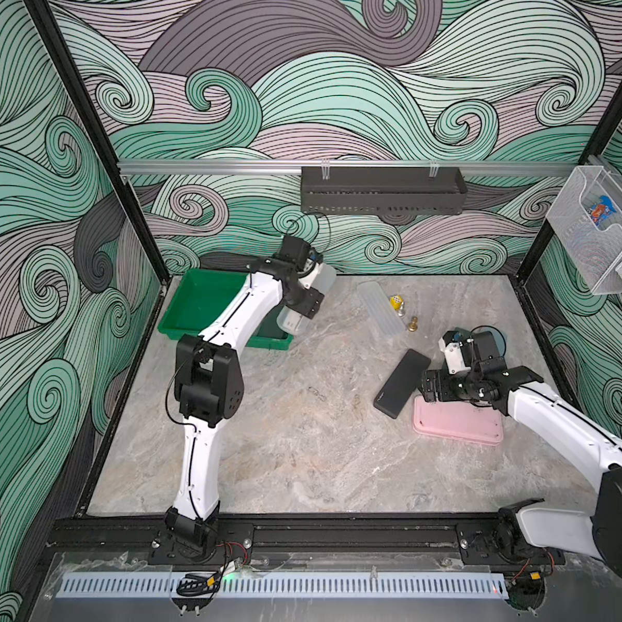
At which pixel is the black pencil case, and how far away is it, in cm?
(392, 399), 92.6 cm
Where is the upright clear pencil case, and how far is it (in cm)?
(379, 307), 113.6 cm
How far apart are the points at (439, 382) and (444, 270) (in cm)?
58.6
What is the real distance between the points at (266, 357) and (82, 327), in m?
0.441
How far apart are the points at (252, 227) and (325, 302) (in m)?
0.320
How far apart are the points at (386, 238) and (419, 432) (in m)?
0.586
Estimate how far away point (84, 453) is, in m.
0.871
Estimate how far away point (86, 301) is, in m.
0.882
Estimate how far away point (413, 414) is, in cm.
91.0
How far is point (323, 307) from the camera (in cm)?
116.3
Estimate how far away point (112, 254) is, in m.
0.991
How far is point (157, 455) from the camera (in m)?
0.866
